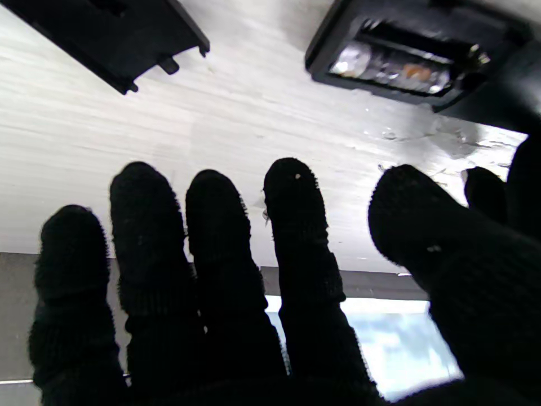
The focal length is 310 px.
Prompt: What's the range from the camera to the spot at pixel (332, 182), in m?
Response: 0.208 m

Prompt: How far away from the viewer does the black cover located at (108, 34) sit, in m?
Response: 0.088 m

Prompt: please estimate depth for the spot at pixel (155, 110)
Measure in m.
Response: 0.128 m

Prompt: Is the spot at pixel (121, 34) nearer the camera than the spot at pixel (2, 118), or is it the reverse?
Response: the spot at pixel (121, 34)

Prompt: Is the camera more than 0.07 m away from the spot at pixel (364, 30)? Yes or no?
Response: yes

